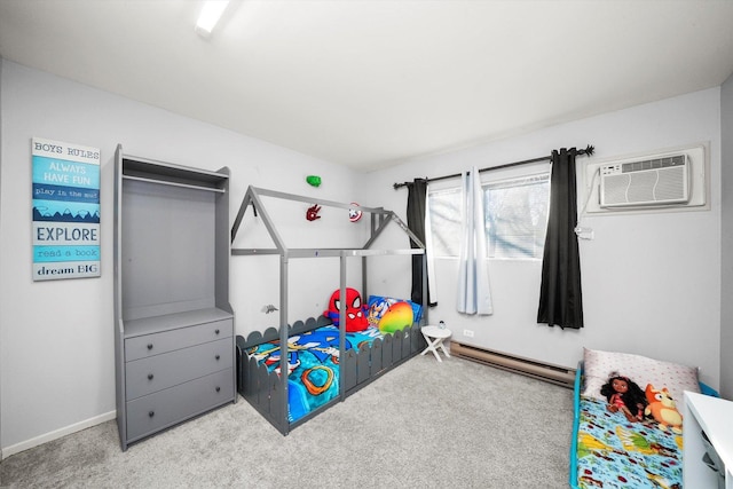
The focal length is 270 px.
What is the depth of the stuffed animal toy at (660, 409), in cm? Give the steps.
Edge pixels: (663, 387), (663, 428)
Physical span ≈ 27.6 cm
Span in pixels = 428 - 387 = 41 px
Depth = focal length * physical span / span in pixels = 270 * 27.6 / 41 = 181.8 cm
